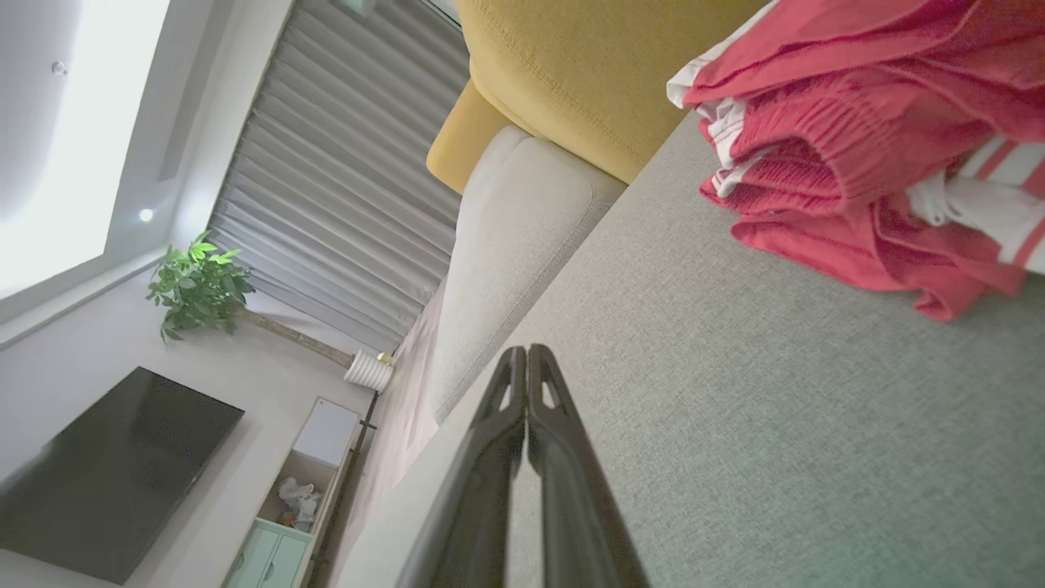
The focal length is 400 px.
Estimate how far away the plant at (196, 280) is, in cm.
322.4
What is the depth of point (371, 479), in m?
2.46
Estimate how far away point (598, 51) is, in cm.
46.0
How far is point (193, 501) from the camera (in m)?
2.31
